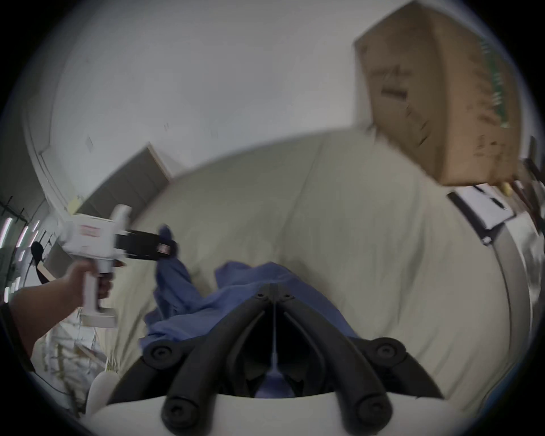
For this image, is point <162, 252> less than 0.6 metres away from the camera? yes
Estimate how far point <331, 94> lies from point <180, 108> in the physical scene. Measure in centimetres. 90.6
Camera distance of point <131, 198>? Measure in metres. 0.811
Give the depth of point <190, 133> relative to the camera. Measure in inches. 35.5
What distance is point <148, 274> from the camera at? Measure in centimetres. 37.3
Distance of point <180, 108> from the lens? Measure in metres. 0.771
